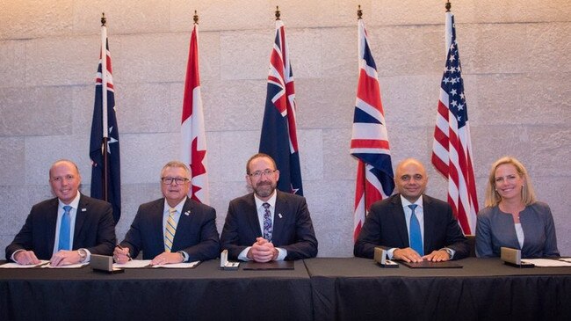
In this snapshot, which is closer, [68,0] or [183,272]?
[183,272]

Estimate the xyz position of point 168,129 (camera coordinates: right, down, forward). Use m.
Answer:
(-1.24, -0.32, 5.39)

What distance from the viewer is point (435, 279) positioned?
258 cm

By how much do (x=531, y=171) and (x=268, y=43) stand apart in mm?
3031

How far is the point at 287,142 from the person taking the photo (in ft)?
15.9

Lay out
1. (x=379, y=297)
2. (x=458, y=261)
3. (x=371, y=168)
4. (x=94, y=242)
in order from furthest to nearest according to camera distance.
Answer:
(x=371, y=168) → (x=94, y=242) → (x=458, y=261) → (x=379, y=297)

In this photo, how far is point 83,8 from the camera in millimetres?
5496

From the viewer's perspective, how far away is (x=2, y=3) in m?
5.55

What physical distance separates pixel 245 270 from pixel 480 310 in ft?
4.11

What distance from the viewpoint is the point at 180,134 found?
5125 mm

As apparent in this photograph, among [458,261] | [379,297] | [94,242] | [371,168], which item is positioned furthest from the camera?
[371,168]

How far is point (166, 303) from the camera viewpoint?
8.50ft

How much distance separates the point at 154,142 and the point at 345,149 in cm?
202

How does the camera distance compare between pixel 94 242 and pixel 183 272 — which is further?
pixel 94 242

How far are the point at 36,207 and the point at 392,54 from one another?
3685mm

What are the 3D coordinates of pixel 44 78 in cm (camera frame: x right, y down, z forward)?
(-258, -87, 546)

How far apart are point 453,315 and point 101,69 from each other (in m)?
3.97

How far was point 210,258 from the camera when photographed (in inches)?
147

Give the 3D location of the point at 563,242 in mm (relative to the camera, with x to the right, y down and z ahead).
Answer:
(2869, 843, 5270)

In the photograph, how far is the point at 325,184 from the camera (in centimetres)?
534

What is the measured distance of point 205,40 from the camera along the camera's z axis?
5414 mm

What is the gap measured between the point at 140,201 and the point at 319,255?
1.96 metres

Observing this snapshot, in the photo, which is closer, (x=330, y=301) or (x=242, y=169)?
(x=330, y=301)
